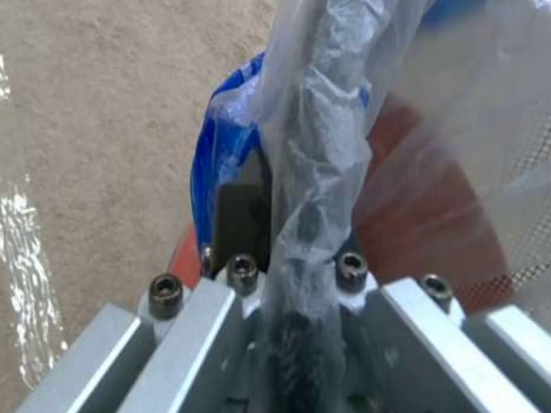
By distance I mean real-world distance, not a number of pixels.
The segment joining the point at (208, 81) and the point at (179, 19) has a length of 80 millimetres.
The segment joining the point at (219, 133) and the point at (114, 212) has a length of 294 millimetres.
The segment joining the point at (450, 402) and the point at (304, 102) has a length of 58 millimetres.
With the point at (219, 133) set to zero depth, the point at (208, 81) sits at 337 millimetres.
